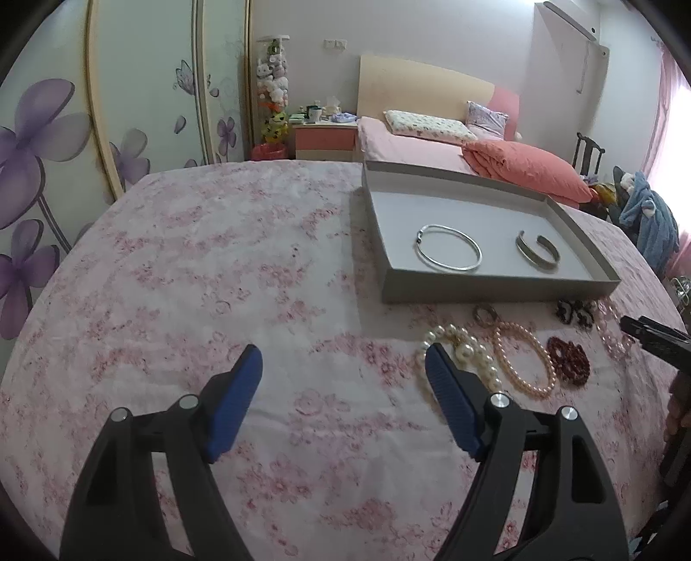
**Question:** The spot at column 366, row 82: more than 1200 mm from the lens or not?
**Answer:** Yes.

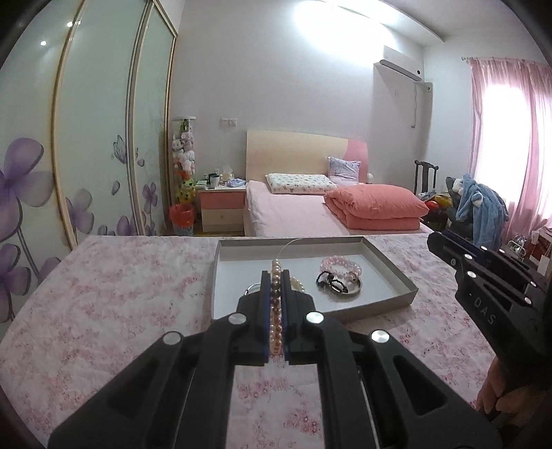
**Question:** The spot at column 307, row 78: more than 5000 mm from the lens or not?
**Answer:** No.

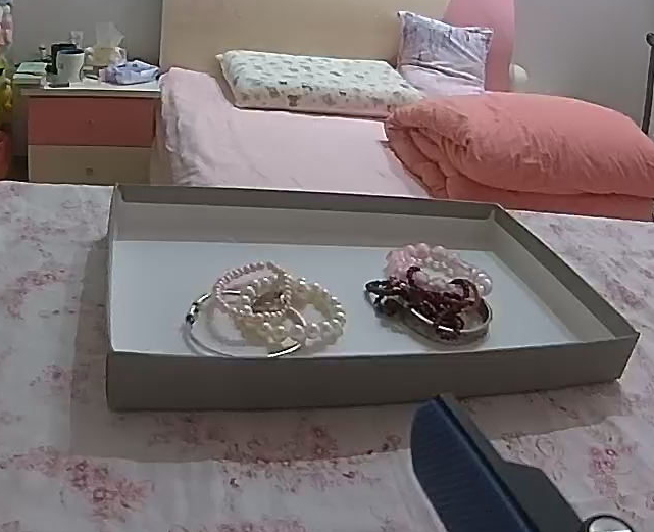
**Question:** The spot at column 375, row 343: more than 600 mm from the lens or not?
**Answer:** No.

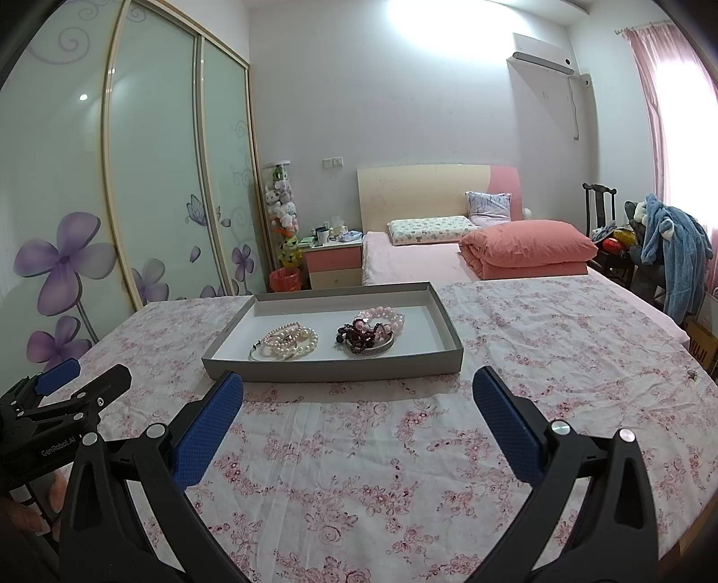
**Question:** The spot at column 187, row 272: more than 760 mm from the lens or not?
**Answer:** Yes.

